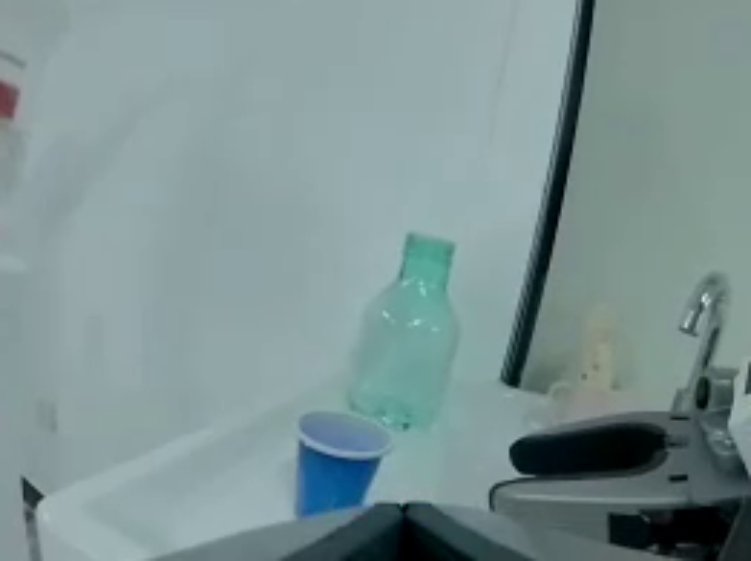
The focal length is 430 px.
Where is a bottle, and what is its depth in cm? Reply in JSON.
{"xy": [407, 340], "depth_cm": 51.7}
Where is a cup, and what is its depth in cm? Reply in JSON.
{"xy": [343, 447], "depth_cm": 31.6}
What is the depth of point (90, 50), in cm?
92.9
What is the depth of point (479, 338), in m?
0.640
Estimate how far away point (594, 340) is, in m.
0.560
